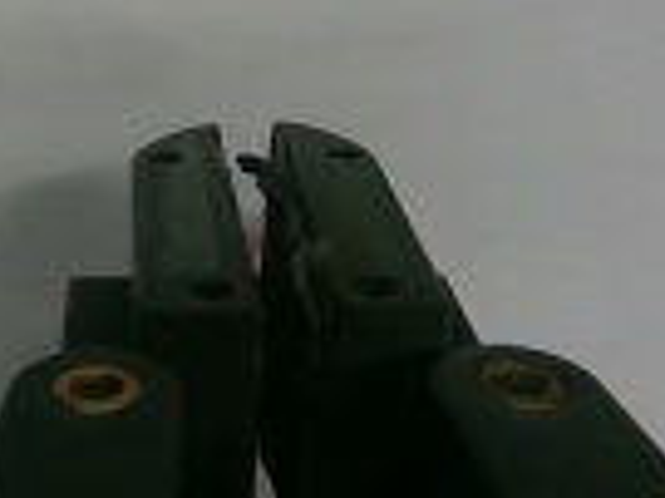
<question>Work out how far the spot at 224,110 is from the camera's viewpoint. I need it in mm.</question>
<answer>132 mm</answer>
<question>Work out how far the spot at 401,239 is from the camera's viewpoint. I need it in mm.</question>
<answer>89 mm</answer>
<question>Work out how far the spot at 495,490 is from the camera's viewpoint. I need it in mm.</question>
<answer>68 mm</answer>
